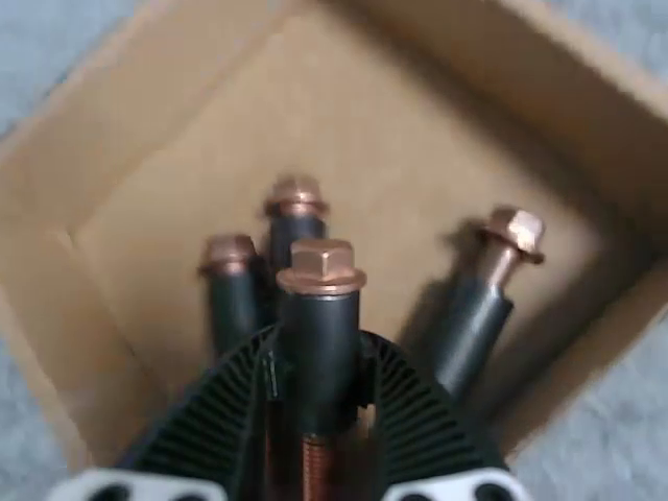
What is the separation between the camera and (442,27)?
0.14m

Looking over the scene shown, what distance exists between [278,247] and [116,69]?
0.08 meters

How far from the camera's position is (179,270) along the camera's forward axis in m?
0.17

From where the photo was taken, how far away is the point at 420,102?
16.2cm

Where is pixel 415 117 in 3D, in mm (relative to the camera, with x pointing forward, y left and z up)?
(162, -24, 46)

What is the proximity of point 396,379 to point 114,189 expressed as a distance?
0.437 feet

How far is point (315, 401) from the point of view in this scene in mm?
105

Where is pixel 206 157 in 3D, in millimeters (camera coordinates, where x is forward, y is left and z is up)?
(181, 54, 36)

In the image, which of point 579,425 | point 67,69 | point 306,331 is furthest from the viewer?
point 67,69

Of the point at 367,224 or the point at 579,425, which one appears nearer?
the point at 579,425

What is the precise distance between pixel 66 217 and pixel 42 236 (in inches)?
0.44

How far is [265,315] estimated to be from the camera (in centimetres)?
14.9

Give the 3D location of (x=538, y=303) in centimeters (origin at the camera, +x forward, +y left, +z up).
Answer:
(13.6, -5.5, -1.5)

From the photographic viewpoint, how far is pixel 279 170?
171mm

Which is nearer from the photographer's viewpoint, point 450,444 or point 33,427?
point 450,444

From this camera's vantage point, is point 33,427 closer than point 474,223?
No

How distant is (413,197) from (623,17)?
3.58 inches

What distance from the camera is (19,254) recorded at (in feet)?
0.49

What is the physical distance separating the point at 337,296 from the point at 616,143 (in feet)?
0.28

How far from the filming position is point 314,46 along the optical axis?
0.594 ft

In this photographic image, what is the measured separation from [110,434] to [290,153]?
0.345 feet

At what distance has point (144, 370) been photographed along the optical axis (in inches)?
6.30

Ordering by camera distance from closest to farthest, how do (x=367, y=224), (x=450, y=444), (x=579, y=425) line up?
(x=450, y=444), (x=579, y=425), (x=367, y=224)
